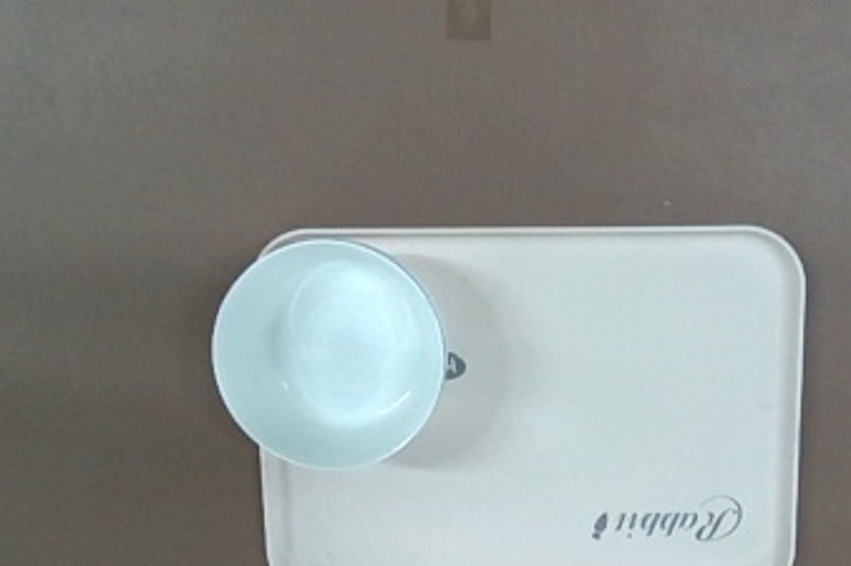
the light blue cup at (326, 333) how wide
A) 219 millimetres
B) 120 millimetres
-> B
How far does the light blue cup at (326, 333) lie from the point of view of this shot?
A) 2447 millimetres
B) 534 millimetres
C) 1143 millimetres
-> B
